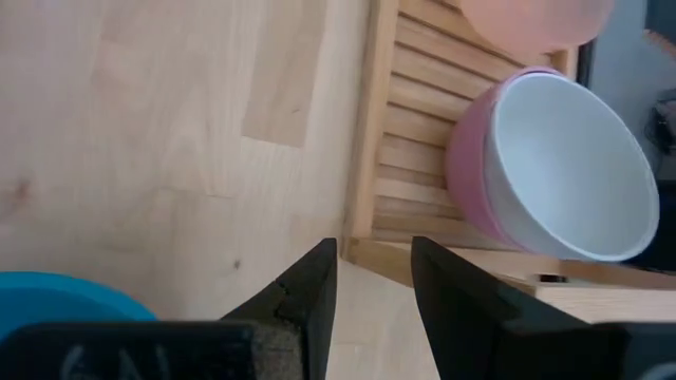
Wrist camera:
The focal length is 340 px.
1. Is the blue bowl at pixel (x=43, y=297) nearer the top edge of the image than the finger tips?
No
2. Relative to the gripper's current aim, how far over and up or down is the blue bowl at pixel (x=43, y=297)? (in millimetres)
Left: 149 mm and down: 46 mm
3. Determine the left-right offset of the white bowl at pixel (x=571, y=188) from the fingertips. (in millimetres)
Right: 192 mm
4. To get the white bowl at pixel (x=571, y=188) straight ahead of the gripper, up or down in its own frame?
Down
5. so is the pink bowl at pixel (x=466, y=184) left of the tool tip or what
No
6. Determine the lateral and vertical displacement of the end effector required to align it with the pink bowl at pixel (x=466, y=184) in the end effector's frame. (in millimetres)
Right: 87 mm and down: 31 mm
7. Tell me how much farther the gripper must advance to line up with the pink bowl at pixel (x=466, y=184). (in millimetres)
153 mm
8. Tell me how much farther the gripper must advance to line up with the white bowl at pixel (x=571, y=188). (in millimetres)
183 mm
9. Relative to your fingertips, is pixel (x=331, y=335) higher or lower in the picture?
Lower
